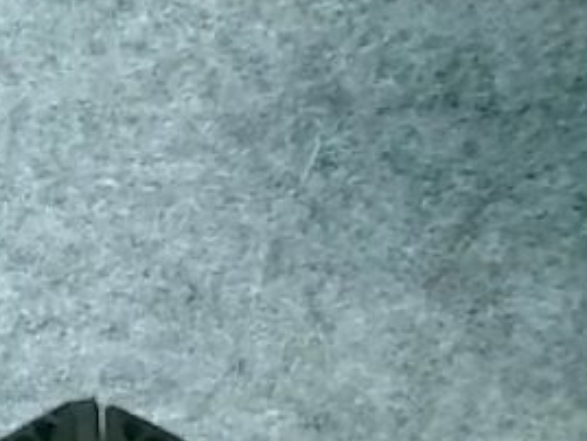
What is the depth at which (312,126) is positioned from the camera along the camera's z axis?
0.577 feet

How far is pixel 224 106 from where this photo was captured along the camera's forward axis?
0.575 ft

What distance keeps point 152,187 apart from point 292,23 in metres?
0.04

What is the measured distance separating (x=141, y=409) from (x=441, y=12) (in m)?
0.09

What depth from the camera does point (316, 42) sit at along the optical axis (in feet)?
0.57

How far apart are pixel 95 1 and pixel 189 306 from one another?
58 millimetres

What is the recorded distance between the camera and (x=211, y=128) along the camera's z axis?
0.18 meters

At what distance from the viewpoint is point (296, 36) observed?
172 mm

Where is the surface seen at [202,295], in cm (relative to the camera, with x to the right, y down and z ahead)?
(-1.7, 1.4, 18.3)

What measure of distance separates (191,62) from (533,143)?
6.0 cm

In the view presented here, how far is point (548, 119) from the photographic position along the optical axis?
0.17 meters

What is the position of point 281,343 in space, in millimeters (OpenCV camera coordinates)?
(-2, 23, 185)

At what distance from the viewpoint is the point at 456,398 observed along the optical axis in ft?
0.61

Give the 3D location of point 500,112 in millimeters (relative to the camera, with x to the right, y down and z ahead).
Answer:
(35, -18, 175)

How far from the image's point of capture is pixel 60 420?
12.8 cm

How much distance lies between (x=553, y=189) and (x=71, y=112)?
8.5 centimetres

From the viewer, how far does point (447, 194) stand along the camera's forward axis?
17.8 centimetres
